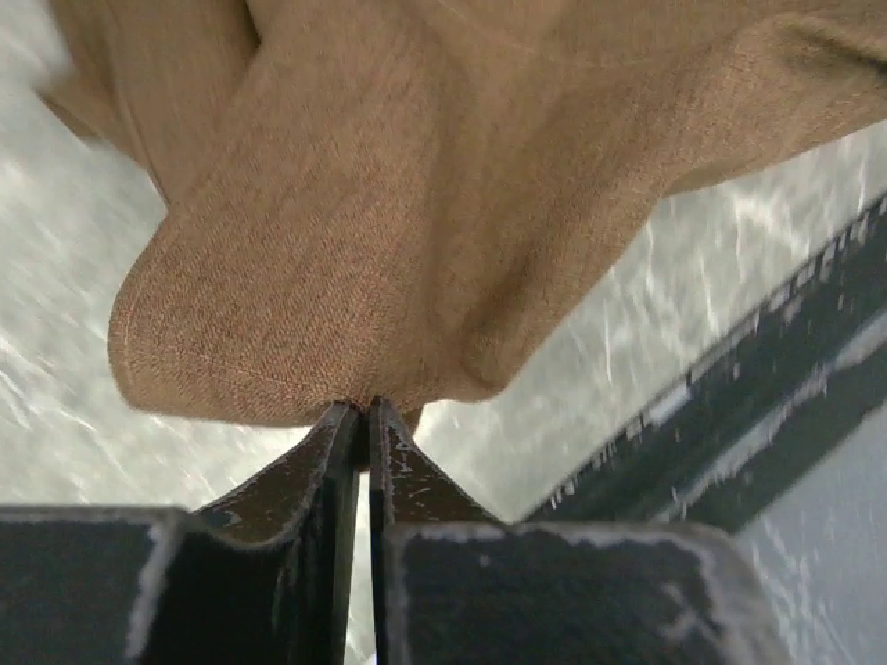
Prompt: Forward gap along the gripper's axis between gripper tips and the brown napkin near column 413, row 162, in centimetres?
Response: 7.0 cm

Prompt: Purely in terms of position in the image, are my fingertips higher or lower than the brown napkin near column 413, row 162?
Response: lower

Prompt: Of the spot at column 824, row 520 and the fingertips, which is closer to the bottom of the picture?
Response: the spot at column 824, row 520

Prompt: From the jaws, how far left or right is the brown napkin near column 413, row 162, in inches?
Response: right by 0.5 in

